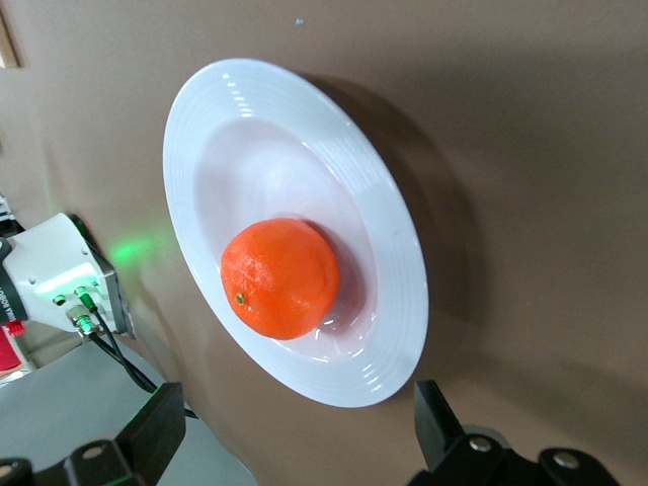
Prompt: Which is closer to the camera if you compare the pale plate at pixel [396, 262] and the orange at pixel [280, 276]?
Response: In this photo, of the pale plate at pixel [396, 262] and the orange at pixel [280, 276], the one closer to the camera is the pale plate.

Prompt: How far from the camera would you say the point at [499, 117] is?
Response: The image puts the point at [499, 117] at a depth of 155 mm.

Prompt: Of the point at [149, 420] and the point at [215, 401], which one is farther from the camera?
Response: In terms of distance to the camera, between the point at [215, 401] and the point at [149, 420] the larger belongs to the point at [215, 401].

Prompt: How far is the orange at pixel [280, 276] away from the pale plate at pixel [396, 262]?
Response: The orange at pixel [280, 276] and the pale plate at pixel [396, 262] are 69 mm apart.

